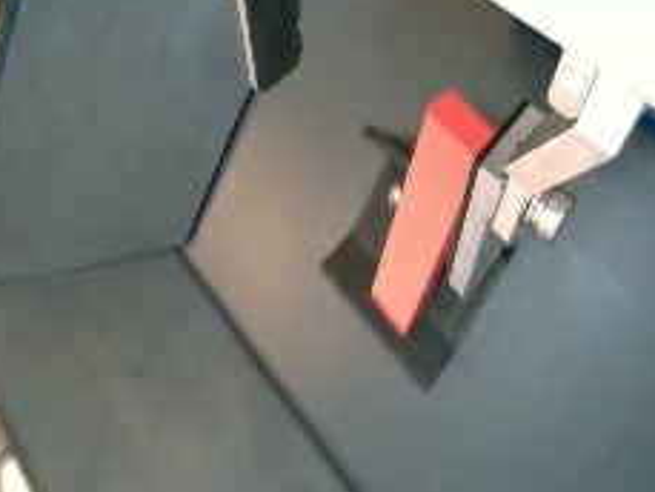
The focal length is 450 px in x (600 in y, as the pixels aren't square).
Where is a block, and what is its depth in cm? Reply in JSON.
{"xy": [453, 135], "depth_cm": 25.7}
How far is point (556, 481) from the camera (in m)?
0.345
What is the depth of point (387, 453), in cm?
40.8
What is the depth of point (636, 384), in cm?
31.8
